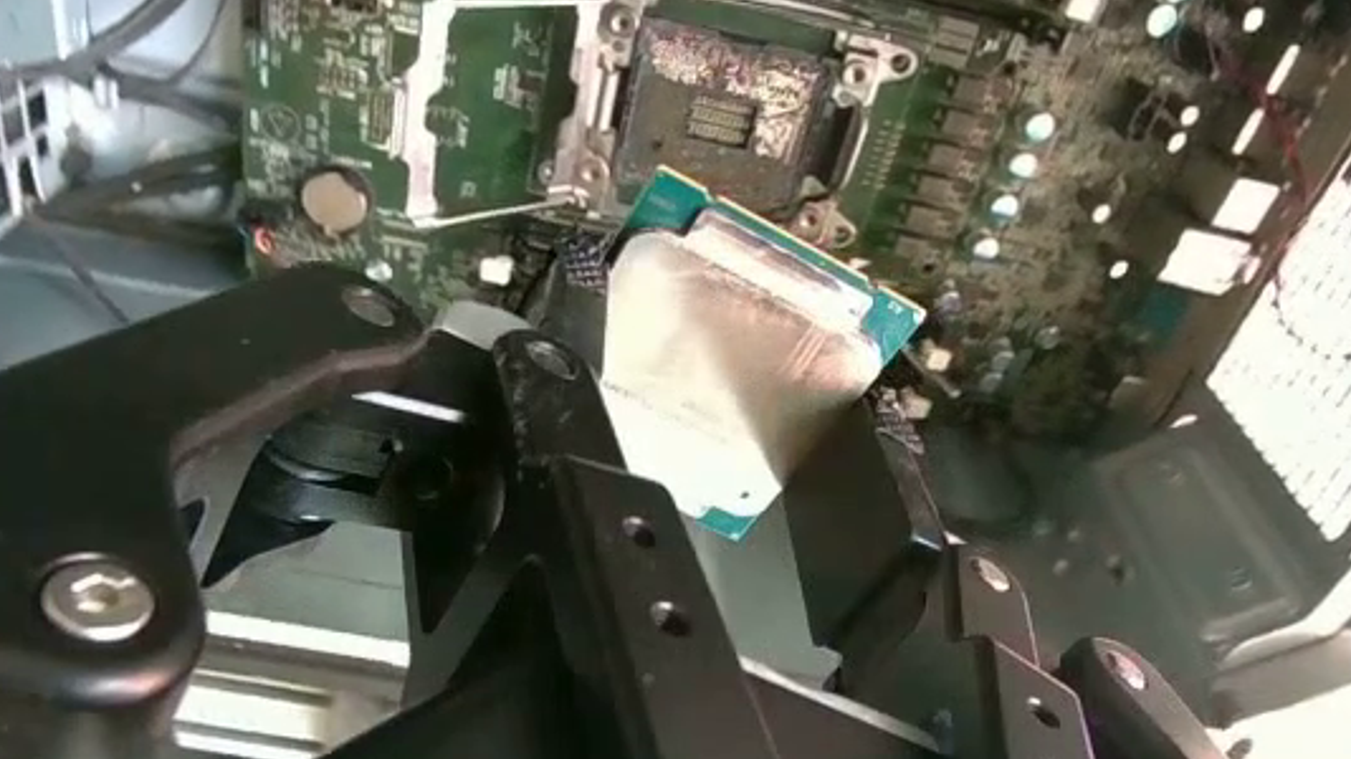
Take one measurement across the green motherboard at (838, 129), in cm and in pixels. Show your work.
Actual size ≈ 29.1 cm
Edges: (246, 129), (1205, 129)
Size in pixels = 1205 - 246 = 959 px
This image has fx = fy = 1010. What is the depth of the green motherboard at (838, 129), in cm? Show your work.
Depth = focal length × actual size / size in pixels = 1010 × 29.1 / 959 = 30.6 cm
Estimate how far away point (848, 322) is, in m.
0.14
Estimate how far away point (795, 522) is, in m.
0.15
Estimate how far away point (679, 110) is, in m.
0.30
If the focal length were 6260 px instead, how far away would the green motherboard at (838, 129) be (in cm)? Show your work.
Depth = focal length × actual size / size in pixels = 6260 × 29.1 / 959 = 190.0 cm
